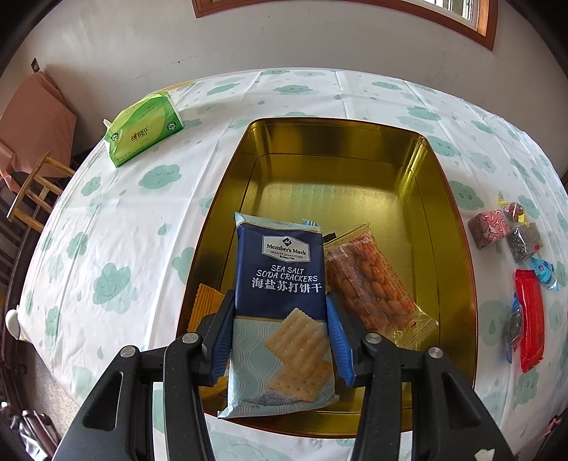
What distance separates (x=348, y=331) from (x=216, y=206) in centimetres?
11.2

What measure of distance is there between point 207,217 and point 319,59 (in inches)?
43.90

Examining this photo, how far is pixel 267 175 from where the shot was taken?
217 mm

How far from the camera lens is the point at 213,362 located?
0.070 meters

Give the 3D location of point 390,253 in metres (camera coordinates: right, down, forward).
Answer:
(0.089, 0.010, 0.165)

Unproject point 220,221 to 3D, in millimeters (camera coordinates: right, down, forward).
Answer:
(-45, -15, 155)

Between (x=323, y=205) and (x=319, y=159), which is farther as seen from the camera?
(x=319, y=159)

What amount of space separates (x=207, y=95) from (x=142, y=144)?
0.596 ft

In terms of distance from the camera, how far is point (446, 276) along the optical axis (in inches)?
5.17

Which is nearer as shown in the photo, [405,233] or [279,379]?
[279,379]

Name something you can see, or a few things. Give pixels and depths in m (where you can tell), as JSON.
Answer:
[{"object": "blue soda cracker pack", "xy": [280, 283], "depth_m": 0.113}, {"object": "open gold tin", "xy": [443, 198], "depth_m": 0.139}, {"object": "red bar", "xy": [531, 319]}, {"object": "green tissue pack", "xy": [145, 128], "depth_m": 0.253}, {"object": "yellow packet", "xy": [204, 301], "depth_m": 0.113}, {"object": "pink square", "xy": [486, 227]}]

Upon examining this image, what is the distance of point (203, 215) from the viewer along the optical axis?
0.662 feet

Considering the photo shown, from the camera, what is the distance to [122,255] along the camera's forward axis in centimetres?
19.1

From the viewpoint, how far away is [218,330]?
0.274ft

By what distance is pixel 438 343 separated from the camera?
0.402 ft

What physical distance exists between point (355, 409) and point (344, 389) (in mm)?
19

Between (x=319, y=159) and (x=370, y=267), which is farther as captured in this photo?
(x=319, y=159)

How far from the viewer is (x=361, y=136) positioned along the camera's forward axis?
0.188 metres
